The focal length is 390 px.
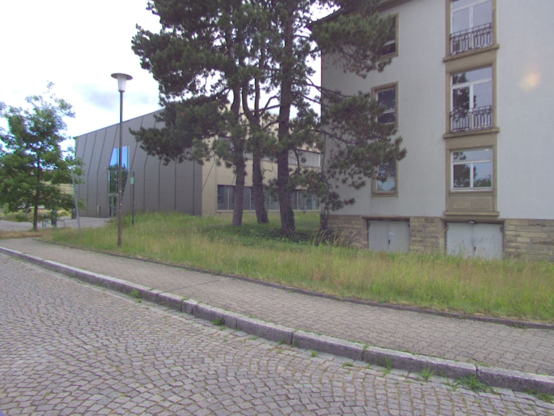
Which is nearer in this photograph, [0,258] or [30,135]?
[0,258]

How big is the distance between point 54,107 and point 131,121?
66.9 feet

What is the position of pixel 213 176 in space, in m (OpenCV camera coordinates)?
(-5.13, -2.49, 31.77)

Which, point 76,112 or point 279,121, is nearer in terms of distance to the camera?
point 279,121

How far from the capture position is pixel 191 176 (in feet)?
105

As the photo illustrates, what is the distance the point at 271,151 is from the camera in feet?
45.9

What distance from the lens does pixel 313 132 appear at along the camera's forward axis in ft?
46.5

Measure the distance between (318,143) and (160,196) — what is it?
24.5 m

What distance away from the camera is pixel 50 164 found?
20.3 m

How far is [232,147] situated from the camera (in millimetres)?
14150

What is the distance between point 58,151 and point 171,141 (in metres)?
7.22

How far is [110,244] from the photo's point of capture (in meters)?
12.7

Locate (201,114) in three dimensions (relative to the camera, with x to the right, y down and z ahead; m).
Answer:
(-2.73, -3.30, 14.09)

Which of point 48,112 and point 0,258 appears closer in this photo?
point 0,258

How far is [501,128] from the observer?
53.5 ft

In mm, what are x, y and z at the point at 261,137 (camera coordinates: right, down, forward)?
(-521, -2402, 13535)

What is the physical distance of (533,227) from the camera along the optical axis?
15.5m

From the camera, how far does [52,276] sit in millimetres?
9175

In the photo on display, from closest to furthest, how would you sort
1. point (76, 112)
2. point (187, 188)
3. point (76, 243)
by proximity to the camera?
point (76, 243), point (76, 112), point (187, 188)

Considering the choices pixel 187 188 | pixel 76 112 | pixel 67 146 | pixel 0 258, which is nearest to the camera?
pixel 0 258

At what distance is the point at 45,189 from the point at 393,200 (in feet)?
56.5

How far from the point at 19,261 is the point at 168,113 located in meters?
7.98

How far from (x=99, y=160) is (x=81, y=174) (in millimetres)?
26291
